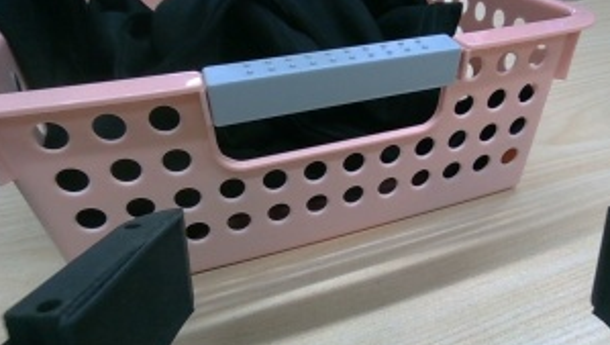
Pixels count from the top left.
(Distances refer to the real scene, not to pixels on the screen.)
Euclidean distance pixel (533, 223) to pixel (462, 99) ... 68 millimetres
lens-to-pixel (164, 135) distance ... 139 millimetres
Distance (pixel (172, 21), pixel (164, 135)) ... 72 millimetres
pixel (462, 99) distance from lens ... 164 millimetres
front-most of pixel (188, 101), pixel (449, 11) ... pixel (188, 101)
